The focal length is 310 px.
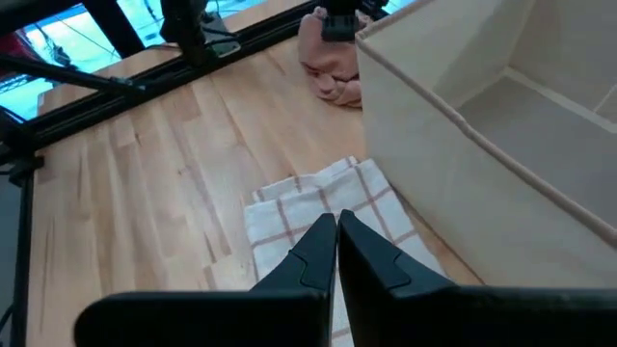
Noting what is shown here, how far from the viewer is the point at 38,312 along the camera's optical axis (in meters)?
0.404

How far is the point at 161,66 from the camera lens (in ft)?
2.138

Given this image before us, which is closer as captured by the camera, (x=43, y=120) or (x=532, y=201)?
(x=532, y=201)

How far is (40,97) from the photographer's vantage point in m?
0.677

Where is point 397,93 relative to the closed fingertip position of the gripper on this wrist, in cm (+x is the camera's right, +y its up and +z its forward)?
(7.1, 9.2, 17.4)

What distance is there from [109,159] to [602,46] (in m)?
0.741

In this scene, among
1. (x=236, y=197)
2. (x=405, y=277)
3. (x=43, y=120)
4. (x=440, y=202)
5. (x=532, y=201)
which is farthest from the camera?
(x=43, y=120)

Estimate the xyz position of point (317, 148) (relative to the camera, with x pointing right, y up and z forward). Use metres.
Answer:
(0.015, 0.041, 0.494)

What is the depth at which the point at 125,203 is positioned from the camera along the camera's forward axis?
1.593 feet

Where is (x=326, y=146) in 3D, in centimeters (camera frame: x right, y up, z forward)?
(2.9, 4.4, 49.5)

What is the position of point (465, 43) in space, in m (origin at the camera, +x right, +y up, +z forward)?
(0.197, 0.165, 0.388)

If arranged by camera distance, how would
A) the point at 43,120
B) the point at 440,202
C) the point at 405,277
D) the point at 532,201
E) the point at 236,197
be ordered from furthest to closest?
the point at 43,120
the point at 236,197
the point at 440,202
the point at 532,201
the point at 405,277

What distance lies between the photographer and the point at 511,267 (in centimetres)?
27.8

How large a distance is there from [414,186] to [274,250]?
0.601ft

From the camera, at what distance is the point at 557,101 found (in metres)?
0.447

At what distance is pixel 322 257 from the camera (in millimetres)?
70

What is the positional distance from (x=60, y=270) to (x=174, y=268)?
0.172 metres

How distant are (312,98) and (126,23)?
25.97 inches

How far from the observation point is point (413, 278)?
0.062 metres

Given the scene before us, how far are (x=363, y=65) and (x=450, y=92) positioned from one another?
198 millimetres

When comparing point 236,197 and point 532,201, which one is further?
point 236,197

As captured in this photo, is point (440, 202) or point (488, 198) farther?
point (440, 202)

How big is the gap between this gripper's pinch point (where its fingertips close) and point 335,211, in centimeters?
29.4

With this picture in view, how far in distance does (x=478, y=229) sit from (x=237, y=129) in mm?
400

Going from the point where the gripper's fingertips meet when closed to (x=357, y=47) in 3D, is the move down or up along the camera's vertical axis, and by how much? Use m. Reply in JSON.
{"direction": "up", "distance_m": 0.142}

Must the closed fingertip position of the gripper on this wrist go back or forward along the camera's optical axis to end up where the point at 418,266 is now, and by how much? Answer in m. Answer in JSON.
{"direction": "back", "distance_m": 0.042}

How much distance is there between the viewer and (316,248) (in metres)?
0.076
